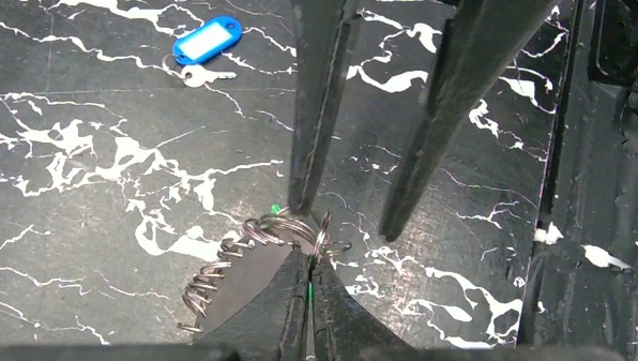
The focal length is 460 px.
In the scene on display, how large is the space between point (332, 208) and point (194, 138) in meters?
0.091

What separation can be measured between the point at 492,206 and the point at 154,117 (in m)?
0.209

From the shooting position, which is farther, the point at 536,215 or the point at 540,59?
the point at 540,59

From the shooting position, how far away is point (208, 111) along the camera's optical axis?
11.07 inches

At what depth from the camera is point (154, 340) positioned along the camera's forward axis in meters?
0.226

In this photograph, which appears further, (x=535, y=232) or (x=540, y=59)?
(x=540, y=59)

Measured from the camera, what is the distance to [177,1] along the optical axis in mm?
311

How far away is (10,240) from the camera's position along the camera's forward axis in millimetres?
237

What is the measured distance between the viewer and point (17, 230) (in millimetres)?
240

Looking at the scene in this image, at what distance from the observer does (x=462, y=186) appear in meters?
0.282

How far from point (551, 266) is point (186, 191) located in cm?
21.8

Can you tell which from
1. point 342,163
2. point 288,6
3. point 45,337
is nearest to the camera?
point 45,337

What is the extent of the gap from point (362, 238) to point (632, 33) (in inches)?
10.20

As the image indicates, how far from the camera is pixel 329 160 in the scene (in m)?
0.278

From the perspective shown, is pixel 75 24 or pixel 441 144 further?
pixel 75 24

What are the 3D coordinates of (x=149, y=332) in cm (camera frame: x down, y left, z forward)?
(7.7, 8.5, 22.8)

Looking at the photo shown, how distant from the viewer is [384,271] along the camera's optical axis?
0.837 ft

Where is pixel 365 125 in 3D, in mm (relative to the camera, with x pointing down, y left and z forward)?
(-34, -29, 291)

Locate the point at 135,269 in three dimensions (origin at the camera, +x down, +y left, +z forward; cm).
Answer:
(4.7, 9.6, 23.9)

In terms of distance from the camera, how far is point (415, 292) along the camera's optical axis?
0.252 m

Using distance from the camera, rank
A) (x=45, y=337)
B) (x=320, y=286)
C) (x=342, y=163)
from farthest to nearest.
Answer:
(x=342, y=163), (x=45, y=337), (x=320, y=286)

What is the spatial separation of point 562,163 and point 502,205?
0.058 metres

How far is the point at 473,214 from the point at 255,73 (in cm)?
16.0
